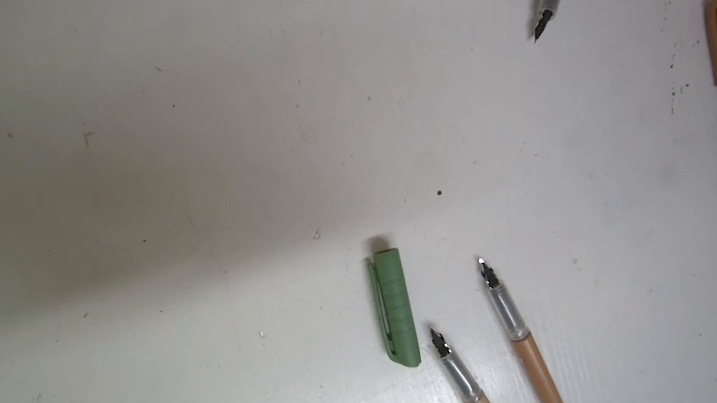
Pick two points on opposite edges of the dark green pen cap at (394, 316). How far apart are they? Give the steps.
Physical size ≈ 5.7 cm
Edge pixels: (381, 250), (405, 366)
Apparent size = √((405 − 381)² + (366 − 250)²) = 118 px
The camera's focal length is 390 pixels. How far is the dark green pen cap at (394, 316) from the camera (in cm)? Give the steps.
Distance = focal length × physical size / apparent size = 390 × 5.7 / 118 = 18.8 cm
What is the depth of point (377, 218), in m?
0.202
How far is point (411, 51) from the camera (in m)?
0.203
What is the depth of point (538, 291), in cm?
22.7
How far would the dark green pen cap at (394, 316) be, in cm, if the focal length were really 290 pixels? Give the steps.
Distance = focal length × physical size / apparent size = 290 × 5.7 / 118 = 14.0 cm
